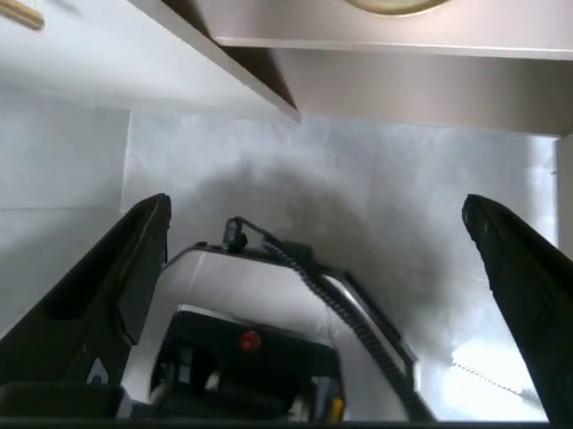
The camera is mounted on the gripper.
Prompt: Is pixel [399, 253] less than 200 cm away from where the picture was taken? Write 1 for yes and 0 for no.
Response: 1

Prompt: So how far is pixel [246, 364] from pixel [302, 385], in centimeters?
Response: 8.8 cm.

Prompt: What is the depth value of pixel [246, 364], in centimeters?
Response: 58.3 cm.

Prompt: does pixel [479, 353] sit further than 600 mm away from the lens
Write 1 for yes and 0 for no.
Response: 1

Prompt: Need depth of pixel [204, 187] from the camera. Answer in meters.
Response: 0.834 m.

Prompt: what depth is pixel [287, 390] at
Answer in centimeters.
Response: 58.7 cm.

